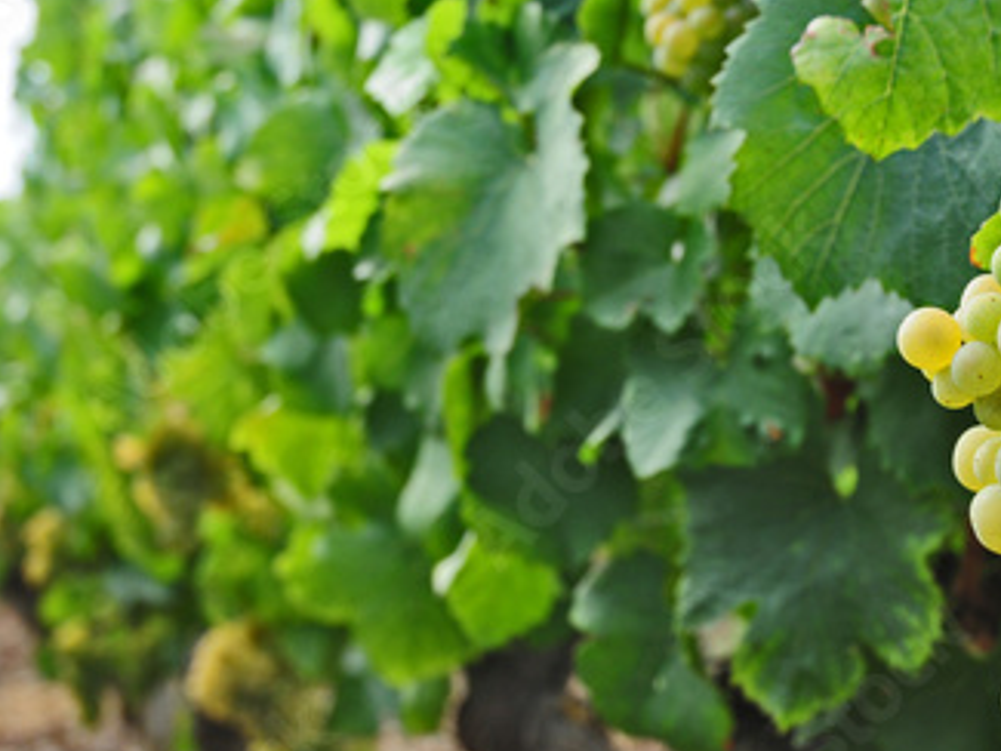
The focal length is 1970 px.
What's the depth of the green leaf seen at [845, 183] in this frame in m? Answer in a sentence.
I'd estimate 0.63 m.

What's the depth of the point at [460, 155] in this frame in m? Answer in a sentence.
I'd estimate 0.90 m.

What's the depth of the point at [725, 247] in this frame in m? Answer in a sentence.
I'd estimate 0.90 m.

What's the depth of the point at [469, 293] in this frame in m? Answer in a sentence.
I'd estimate 0.88 m.

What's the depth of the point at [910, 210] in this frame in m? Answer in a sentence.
I'd estimate 0.63 m.

